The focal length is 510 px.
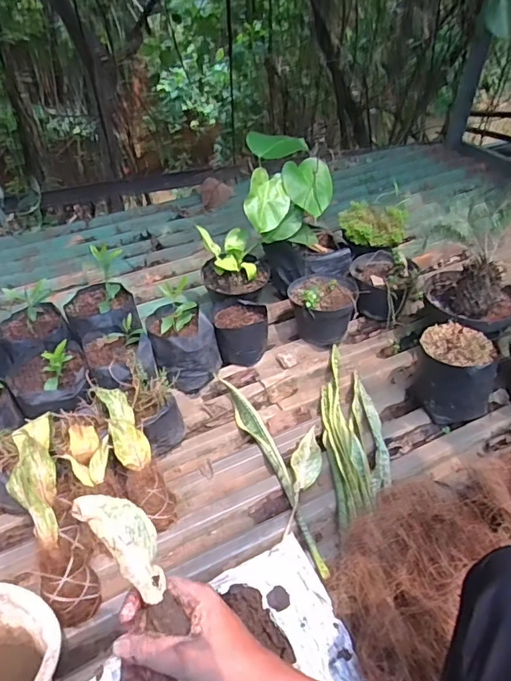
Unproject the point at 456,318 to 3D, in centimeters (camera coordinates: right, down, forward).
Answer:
(42.5, -4.6, 107.6)

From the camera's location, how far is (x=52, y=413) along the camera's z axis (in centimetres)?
98.5

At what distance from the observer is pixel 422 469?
99.0cm

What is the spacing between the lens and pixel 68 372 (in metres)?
1.054

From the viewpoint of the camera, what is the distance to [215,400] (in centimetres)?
114.9

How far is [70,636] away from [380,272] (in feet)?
3.388

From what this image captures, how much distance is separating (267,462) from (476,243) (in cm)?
63.6

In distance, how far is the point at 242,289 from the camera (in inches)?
49.49

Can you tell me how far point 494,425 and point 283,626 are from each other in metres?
0.616

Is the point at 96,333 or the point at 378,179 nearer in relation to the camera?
the point at 96,333

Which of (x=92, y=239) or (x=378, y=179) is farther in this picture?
(x=378, y=179)

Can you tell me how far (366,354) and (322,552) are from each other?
52.6 centimetres

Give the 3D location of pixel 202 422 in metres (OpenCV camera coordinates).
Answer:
(-0.116, 0.180, 1.111)

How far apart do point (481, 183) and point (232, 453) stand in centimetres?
143.2

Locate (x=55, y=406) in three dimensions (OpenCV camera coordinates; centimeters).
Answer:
(-39.9, 13.1, 101.4)

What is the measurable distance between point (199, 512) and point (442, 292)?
0.725m

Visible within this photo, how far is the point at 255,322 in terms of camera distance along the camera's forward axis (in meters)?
1.199

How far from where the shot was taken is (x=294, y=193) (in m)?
1.213

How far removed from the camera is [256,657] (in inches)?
15.96

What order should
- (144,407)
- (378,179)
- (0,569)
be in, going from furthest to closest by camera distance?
(378,179) > (144,407) > (0,569)

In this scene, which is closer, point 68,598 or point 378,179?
point 68,598

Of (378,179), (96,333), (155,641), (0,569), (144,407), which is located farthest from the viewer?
(378,179)

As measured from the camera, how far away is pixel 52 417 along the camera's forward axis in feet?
3.230
